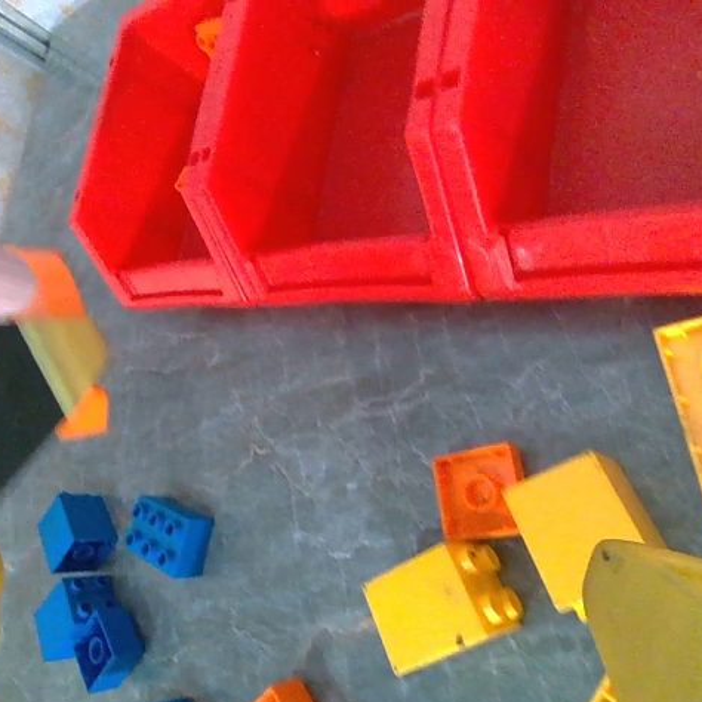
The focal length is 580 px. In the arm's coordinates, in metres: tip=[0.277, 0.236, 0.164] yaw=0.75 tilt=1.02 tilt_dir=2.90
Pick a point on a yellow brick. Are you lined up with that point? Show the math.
Yellow brick: pixel (440, 603)
Where the gripper would land if it went straight down: (552, 560)
Offset right in the picture: about -0.039 m
Offset up in the picture: about -0.014 m
Picture right, in the arm's axes = (cos(yaw), sin(yaw)) = (cos(0.75), sin(0.75)) = (0.732, 0.682)
Picture up, in the arm's axes = (-sin(yaw), cos(yaw)) = (-0.682, 0.732)
Move = offset right * picture right + offset up * picture up = -0.039 * (0.732, 0.682) + (-0.014) * (-0.682, 0.732) = (-0.019, -0.037) m
Goal = tip + move = (0.277, 0.236) + (-0.019, -0.037) = (0.258, 0.199) m
Length of the move = sqrt((-0.019)^2 + (-0.037)^2) = 0.042 m
Lined up (within 0.02 m)? 0.042 >= 0.02, so no
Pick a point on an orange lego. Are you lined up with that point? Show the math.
Orange lego: pixel (473, 477)
Where the gripper would land if it went straight down: (552, 560)
Offset right in the picture: about -0.031 m
Offset up in the picture: about 0.029 m
Picture right, in the arm's axes = (cos(yaw), sin(yaw)) = (cos(0.75), sin(0.75)) = (0.732, 0.682)
Picture up, in the arm's axes = (-sin(yaw), cos(yaw)) = (-0.682, 0.732)
Move = offset right * picture right + offset up * picture up = -0.031 * (0.732, 0.682) + 0.029 * (-0.682, 0.732) = (-0.042, 0.000) m
Goal = tip + move = (0.277, 0.236) + (-0.042, 0.000) = (0.235, 0.236) m
Length of the move = sqrt((-0.042)^2 + 0.000^2) = 0.042 m
Lined up (within 0.02 m)? 0.042 >= 0.02, so no
